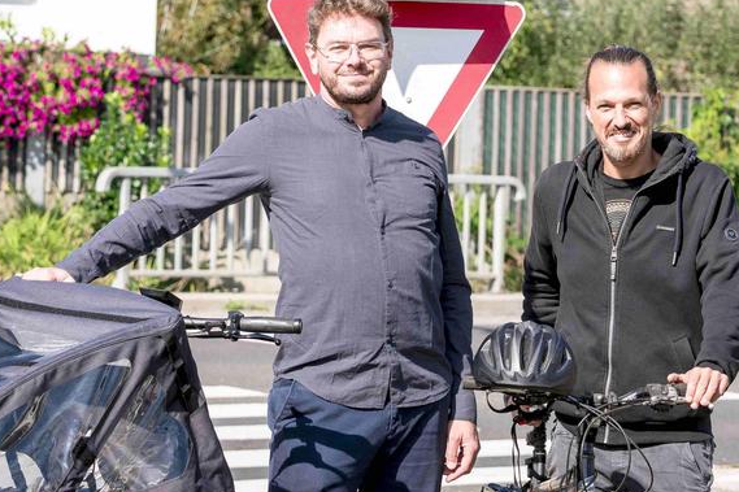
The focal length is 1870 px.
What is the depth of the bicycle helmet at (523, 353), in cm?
424.6
